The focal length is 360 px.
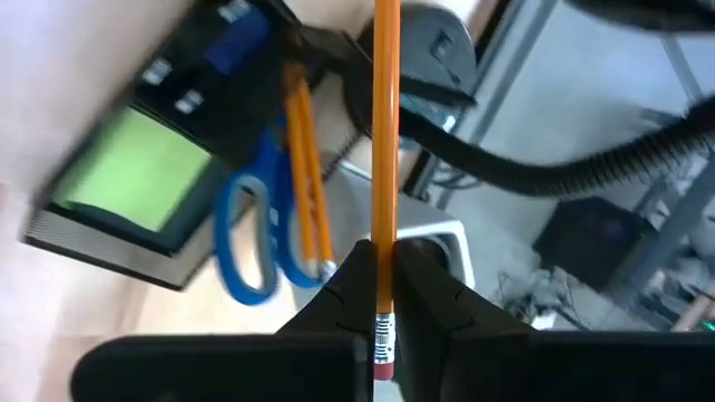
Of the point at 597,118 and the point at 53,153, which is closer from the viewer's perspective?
the point at 53,153

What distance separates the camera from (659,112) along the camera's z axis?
2427 mm

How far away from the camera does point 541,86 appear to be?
172.0cm

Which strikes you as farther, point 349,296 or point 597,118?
point 597,118

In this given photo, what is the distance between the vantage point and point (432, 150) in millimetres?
280

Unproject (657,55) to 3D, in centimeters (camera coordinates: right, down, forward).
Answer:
(176.1, -83.7, 209.7)

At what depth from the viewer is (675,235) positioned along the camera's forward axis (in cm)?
210.4

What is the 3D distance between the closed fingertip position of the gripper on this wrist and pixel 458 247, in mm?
168

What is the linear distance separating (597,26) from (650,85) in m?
0.83

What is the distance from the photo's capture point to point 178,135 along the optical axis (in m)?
0.26

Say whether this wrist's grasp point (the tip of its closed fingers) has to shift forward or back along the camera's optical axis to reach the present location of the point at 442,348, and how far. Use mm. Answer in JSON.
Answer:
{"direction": "back", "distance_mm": 50}

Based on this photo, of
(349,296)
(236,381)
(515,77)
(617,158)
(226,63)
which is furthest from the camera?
(515,77)

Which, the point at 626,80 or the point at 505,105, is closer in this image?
the point at 505,105

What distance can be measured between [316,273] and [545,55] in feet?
6.01

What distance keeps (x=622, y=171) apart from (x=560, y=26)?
1793 millimetres

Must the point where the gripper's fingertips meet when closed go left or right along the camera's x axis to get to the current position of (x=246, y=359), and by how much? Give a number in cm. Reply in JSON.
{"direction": "left", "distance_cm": 2.1}

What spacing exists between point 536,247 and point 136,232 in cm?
245.9

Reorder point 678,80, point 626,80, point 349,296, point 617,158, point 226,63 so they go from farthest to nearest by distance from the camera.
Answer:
point 678,80
point 626,80
point 226,63
point 617,158
point 349,296

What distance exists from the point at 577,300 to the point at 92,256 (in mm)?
2907

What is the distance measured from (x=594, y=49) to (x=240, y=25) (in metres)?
2.10

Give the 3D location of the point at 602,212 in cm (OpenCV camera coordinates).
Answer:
(143.1, 7.9, 208.6)

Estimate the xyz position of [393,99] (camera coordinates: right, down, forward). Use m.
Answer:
(0.010, -0.026, 0.094)

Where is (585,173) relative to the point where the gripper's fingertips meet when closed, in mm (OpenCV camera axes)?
(111, -32, 82)

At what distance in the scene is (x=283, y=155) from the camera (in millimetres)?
238

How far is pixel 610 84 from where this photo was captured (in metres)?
2.00

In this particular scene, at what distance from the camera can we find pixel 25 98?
0.21 meters

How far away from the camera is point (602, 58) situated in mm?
1865
